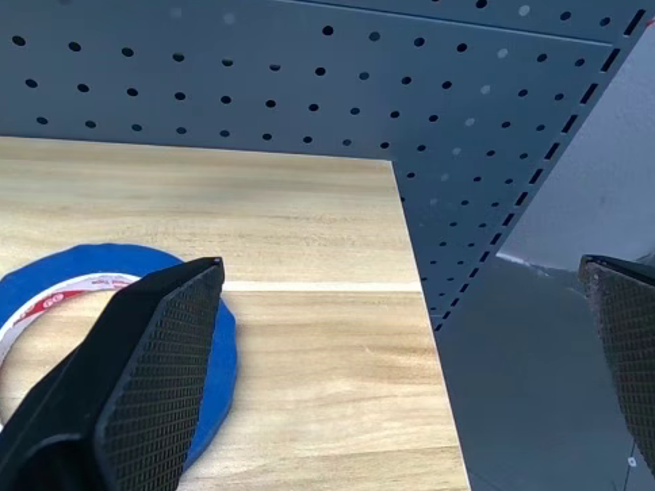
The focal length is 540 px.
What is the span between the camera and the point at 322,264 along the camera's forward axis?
271mm

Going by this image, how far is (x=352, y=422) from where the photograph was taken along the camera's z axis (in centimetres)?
21.5

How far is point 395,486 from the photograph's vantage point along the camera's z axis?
0.202 metres

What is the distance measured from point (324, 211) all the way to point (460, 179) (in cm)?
13.9

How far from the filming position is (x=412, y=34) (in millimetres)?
276

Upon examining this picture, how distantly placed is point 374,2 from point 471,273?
1.137ft

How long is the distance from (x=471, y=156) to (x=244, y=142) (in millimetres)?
159

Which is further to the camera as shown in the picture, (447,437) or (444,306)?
(444,306)

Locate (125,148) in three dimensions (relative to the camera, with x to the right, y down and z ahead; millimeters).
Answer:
(-118, -57, 314)

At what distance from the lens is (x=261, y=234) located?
28.0 centimetres

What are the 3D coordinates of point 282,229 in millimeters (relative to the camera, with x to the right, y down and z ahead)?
(-24, -9, 285)

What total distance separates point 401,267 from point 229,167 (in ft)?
0.389

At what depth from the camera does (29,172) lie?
28.6 cm

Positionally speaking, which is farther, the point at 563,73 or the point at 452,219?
the point at 452,219

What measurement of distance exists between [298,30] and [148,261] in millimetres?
136

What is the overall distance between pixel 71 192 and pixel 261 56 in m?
0.123

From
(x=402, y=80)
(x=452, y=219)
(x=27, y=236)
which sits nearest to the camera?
(x=27, y=236)

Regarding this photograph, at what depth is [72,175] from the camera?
0.954ft

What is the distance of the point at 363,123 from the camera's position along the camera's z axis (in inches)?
12.79

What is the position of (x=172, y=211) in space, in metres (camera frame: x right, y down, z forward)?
(-0.081, -0.018, 0.282)

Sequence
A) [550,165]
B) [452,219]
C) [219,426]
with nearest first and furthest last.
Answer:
1. [219,426]
2. [550,165]
3. [452,219]

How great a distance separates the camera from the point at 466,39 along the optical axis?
11.10 inches

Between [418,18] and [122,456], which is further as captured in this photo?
[418,18]
